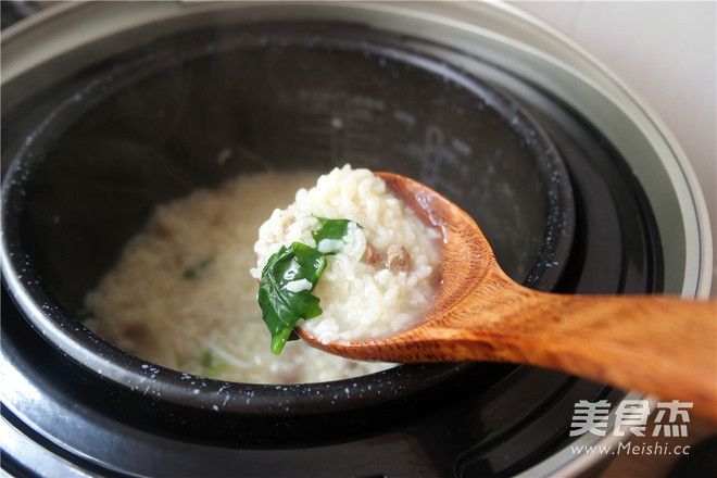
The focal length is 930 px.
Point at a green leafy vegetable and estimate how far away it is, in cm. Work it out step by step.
Position in the image: (297, 281)
Edge pixels: (272, 351), (329, 219)
Apparent size = √((329 - 272)² + (351 - 219)²) = 144 px
Physical size ≈ 4.4 cm
Distance from the camera = focal length · physical size / apparent size = 930 · 4.4 / 144 = 28.4 cm
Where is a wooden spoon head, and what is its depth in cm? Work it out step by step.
Position in the image: (451, 267)
Edge pixels: (373, 359), (462, 211)
Apparent size = √((462 - 373)² + (359 - 211)²) = 173 px
Physical size ≈ 5.6 cm
Distance from the camera = focal length · physical size / apparent size = 930 · 5.6 / 173 = 30.1 cm
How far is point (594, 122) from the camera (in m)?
0.356
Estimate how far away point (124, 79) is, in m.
0.367
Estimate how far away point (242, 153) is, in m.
0.429
